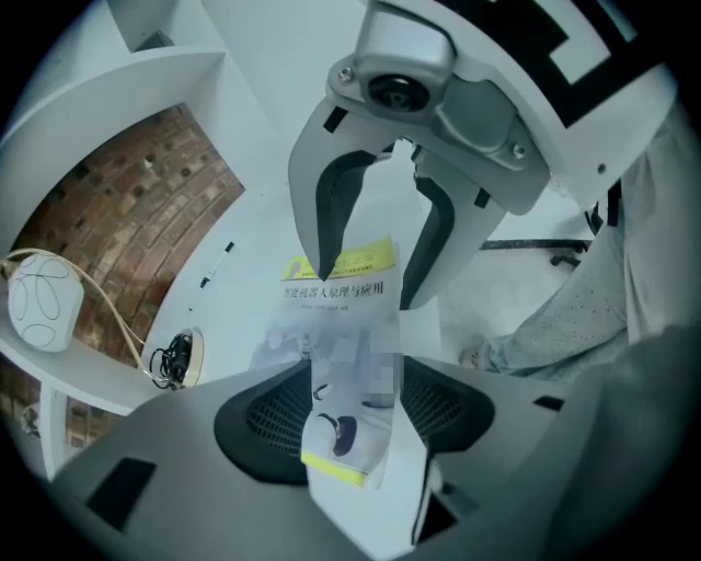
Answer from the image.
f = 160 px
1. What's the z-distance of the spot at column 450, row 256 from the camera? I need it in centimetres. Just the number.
9.9
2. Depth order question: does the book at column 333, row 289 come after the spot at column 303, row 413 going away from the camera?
Yes.
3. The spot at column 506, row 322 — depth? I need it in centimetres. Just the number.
74.2
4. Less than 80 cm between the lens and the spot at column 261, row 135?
Yes.
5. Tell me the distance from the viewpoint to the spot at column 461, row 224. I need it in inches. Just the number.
3.4
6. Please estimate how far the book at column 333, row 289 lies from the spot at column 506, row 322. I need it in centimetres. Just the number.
107.5
